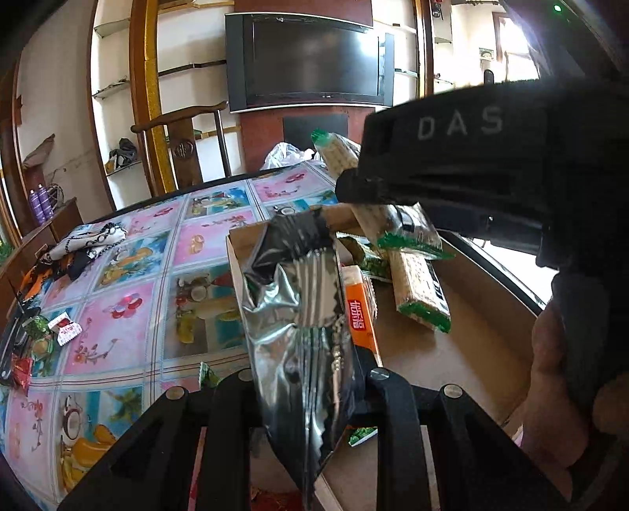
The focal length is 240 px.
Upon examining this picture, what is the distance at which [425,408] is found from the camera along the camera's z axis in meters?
0.06

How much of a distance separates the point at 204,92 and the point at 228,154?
469 mm

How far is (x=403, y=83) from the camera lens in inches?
63.15

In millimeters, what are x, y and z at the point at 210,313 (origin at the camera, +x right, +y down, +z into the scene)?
(-100, 48, 219)

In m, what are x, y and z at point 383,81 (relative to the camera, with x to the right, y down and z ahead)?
(0.535, -1.410, 1.411)

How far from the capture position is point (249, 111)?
128.0cm

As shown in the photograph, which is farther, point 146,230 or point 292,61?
point 292,61

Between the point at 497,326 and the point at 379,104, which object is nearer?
the point at 497,326

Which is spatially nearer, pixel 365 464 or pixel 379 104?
pixel 365 464

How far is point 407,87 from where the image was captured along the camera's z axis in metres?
1.64

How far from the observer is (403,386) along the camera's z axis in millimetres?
70

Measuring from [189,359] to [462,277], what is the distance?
10.67 inches

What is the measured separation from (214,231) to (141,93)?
1351 millimetres

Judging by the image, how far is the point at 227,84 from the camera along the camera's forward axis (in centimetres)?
113.1

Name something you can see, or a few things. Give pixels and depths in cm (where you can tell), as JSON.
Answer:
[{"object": "cardboard box", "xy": [464, 346], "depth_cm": 16.9}, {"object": "crinkled silver foil packet", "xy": [298, 315]}, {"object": "orange biscuit pack", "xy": [359, 315], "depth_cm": 14.3}, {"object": "bench", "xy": [117, 326], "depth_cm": 19.6}]

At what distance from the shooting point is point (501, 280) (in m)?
0.24

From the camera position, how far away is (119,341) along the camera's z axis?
0.595ft

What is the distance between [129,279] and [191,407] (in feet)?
0.96
